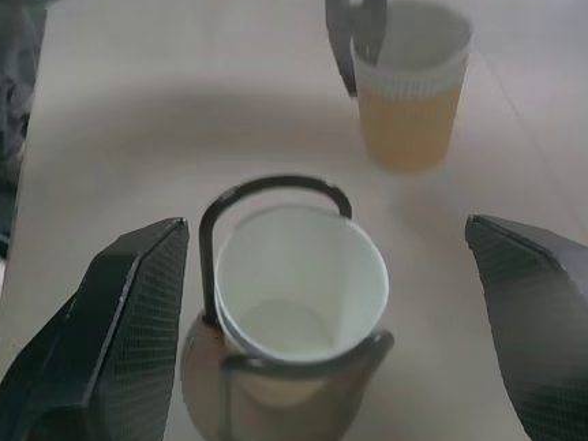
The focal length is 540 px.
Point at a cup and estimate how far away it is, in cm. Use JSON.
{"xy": [409, 92], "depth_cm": 29.3}
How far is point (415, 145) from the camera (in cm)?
32.9
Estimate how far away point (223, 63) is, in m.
0.450
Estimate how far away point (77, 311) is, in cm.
6.8
